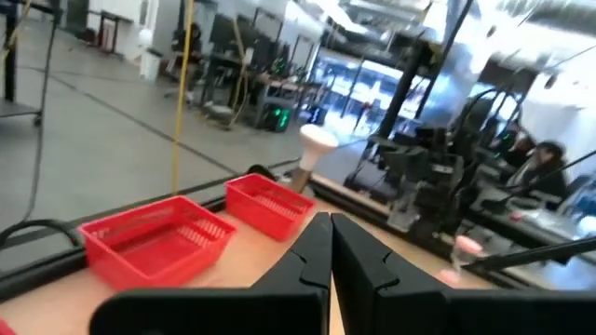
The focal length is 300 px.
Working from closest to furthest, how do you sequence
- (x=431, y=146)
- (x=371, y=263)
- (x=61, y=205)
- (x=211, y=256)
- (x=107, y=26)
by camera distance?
(x=371, y=263)
(x=211, y=256)
(x=431, y=146)
(x=61, y=205)
(x=107, y=26)

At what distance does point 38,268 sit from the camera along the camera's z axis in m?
0.305

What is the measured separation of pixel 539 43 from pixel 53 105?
5380 millimetres

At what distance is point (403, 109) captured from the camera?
3.872 ft

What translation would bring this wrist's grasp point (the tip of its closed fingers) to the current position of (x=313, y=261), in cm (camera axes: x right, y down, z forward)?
(-0.7, 0.2, -4.0)

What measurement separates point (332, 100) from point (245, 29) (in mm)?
1588

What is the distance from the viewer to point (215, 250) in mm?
392

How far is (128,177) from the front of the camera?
2.205 m

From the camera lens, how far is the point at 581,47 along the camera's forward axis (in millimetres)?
3372

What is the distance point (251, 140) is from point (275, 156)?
575 millimetres

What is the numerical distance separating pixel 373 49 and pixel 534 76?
2024 mm

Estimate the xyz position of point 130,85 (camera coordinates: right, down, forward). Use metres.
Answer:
(-2.683, -1.356, 4.742)

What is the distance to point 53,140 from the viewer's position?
2332mm

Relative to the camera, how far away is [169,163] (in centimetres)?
265.8

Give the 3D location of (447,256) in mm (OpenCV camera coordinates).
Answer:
(333, 194, 680)

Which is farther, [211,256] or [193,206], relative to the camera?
[193,206]

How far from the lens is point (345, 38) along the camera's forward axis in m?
4.496

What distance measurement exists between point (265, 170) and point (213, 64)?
3.791 m

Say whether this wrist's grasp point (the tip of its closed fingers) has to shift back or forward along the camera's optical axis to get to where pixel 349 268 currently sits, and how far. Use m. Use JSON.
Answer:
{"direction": "back", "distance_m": 0.033}

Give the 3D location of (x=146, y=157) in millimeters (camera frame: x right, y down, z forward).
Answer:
(-1342, -114, 2623)

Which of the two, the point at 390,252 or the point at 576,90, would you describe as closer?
the point at 390,252

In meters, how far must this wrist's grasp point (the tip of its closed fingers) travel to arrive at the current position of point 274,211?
0.404

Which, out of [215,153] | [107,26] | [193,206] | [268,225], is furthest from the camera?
[107,26]

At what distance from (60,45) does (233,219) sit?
6.558m

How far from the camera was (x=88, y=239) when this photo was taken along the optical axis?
1.038ft

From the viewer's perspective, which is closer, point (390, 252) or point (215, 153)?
point (390, 252)

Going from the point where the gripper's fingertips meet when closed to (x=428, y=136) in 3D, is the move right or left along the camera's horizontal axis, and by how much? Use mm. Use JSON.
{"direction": "right", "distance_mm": 237}
